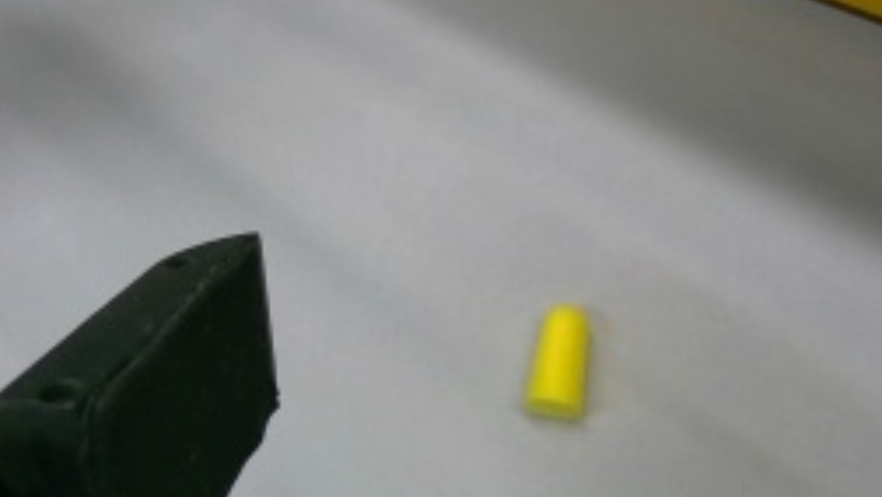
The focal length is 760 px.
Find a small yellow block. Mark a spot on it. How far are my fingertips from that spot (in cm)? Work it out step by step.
Where the fingertips would meet: at (583, 264), depth ≈ 11.2 cm
Small yellow block: at (558, 376), depth ≈ 16.2 cm
Forward = object depth − fingertip depth = 16.2 − 11.2 = 5.0 cm
Right of the fingertips ≈ -0.1 cm
Down from the fingertips ≈ 2.7 cm
Straight-line distance = √(forward² + right² + down²) = √(5.0² + (-0.1)² + 2.7²) = 5.7 cm
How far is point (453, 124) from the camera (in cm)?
21.5
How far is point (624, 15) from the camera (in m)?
0.22
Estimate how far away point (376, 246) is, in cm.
19.8
